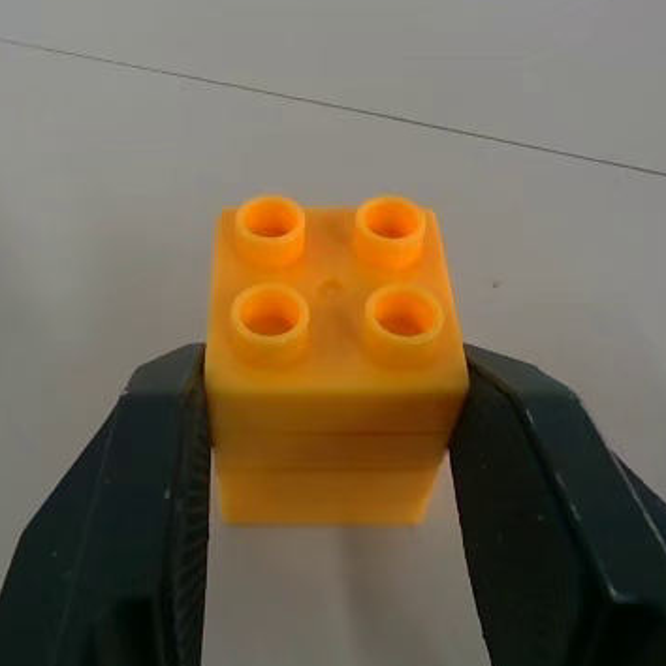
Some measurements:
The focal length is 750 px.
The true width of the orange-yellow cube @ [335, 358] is 0.030 m.
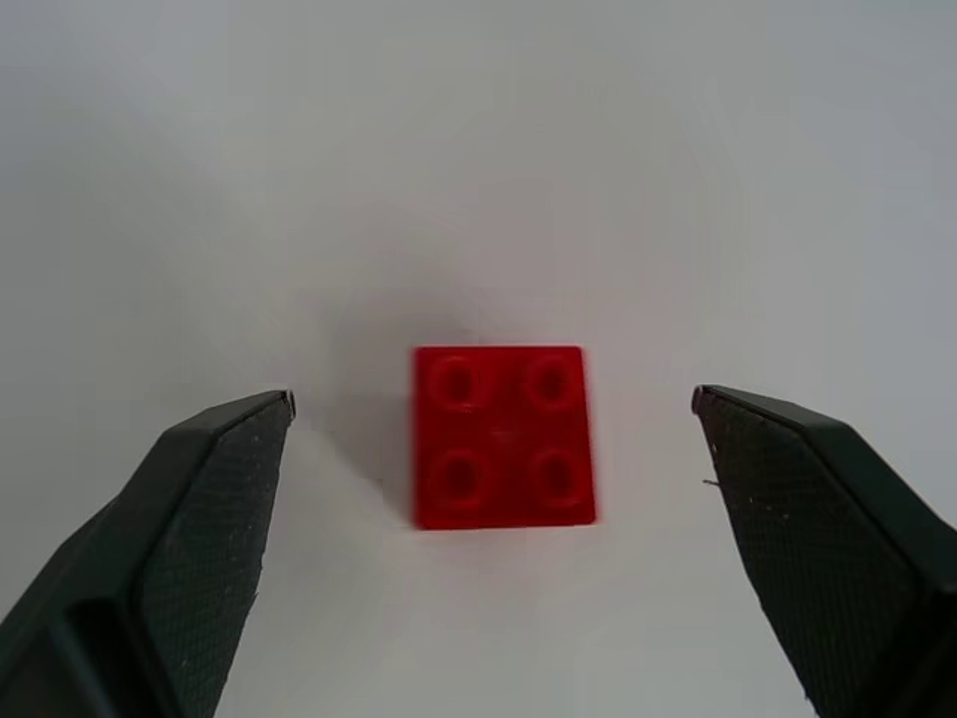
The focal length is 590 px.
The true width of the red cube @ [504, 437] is 0.031 m.
